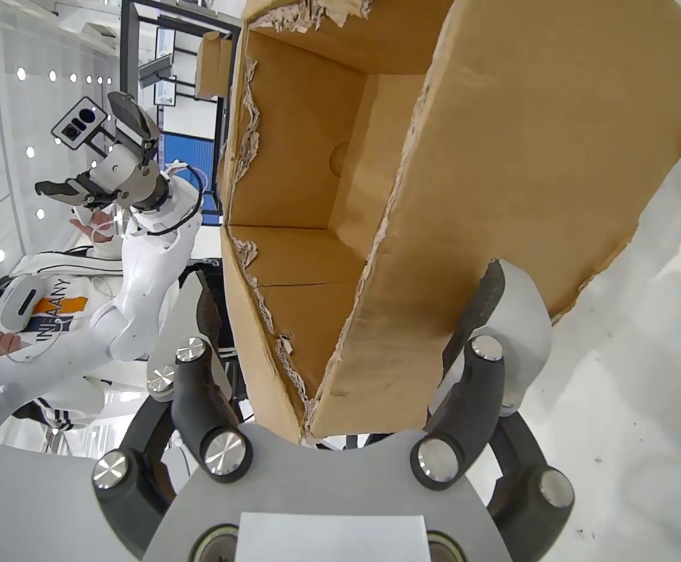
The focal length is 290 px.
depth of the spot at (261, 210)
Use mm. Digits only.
383
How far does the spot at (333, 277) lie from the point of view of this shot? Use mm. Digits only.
331
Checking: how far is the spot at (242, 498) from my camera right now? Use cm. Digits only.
6.0
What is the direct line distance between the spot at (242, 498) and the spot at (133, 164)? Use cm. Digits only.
39.7
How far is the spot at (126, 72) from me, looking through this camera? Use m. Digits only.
0.879
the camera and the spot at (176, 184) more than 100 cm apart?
No
